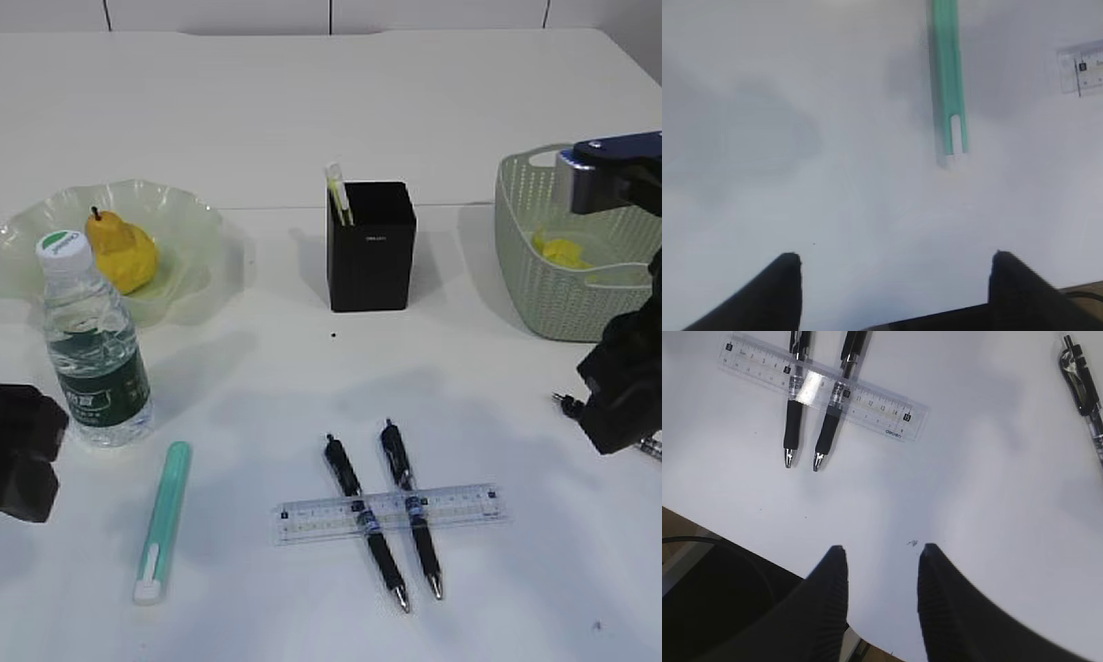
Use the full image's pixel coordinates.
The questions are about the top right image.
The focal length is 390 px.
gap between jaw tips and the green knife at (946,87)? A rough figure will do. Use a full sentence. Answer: Right now, the green knife at (946,87) is 6 inches from the gripper tips.
